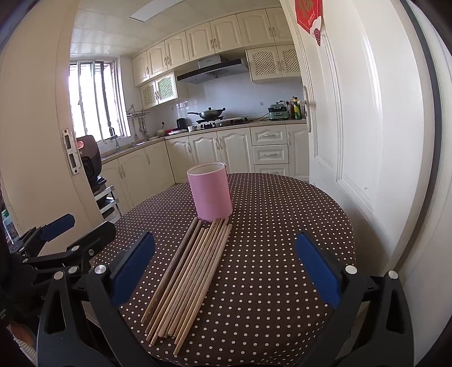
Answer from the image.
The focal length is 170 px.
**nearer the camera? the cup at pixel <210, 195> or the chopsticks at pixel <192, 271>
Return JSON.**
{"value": "chopsticks"}

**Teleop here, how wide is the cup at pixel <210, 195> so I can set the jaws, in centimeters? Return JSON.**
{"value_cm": 7.1}

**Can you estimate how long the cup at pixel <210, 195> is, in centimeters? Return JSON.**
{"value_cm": 11.6}

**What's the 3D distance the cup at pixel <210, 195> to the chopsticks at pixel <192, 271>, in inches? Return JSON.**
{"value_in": 5.6}

